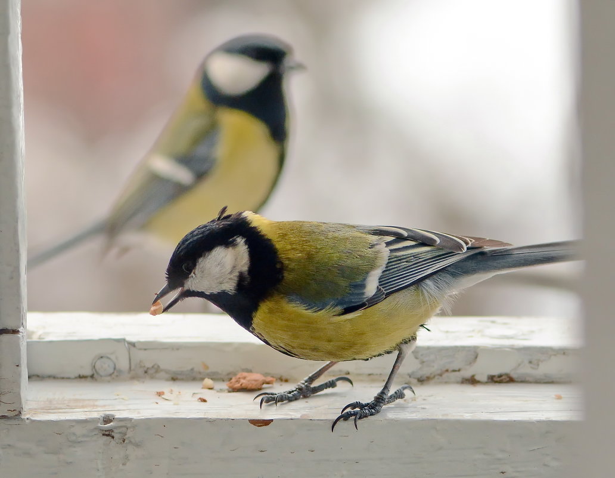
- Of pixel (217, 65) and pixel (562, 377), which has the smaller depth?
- Pixel (562, 377)
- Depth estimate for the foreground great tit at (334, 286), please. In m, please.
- 0.328m
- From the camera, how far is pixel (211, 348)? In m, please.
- 0.355m
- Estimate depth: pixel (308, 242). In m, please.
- 0.337m
